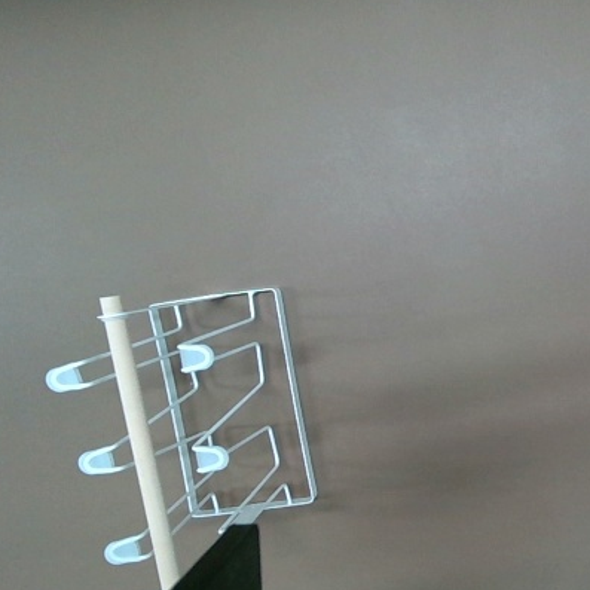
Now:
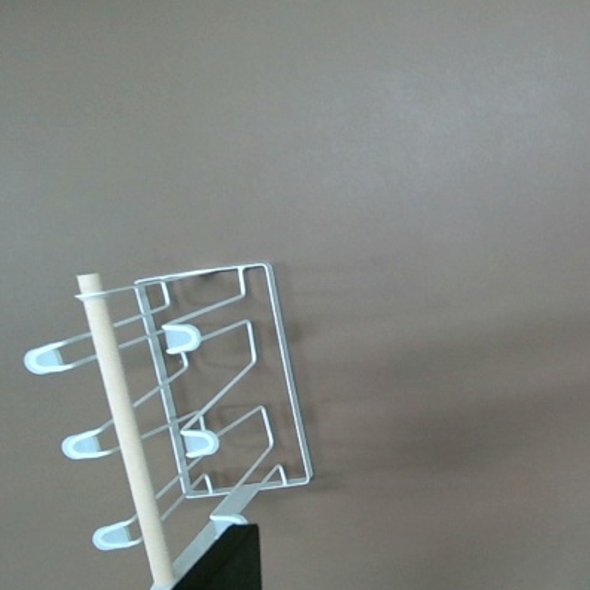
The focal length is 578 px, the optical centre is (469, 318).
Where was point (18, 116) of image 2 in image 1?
[45, 150]
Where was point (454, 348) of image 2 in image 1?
[455, 370]
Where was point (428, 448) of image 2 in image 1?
[430, 467]
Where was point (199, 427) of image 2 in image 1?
[208, 445]
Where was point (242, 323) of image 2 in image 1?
[251, 345]
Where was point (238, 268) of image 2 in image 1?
[248, 292]
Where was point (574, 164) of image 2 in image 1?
[569, 193]
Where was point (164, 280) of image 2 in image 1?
[177, 303]
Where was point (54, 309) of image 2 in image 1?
[71, 331]
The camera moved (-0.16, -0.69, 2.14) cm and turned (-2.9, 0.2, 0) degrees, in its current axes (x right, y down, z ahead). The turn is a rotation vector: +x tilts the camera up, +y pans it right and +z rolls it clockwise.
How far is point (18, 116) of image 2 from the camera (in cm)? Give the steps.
Same point in image 1: (45, 150)
Lens distortion: too large to triangulate
Depth: about 52.6 cm
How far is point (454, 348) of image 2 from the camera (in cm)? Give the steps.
Same point in image 1: (455, 370)
Lens distortion: small
With the camera's turn undone = (455, 370) rotated by (2.9, -0.2, 0) degrees = (453, 341)
Parallax in y = 341 - 348 = -7 px, too small to triangulate
Depth: about 56.2 cm
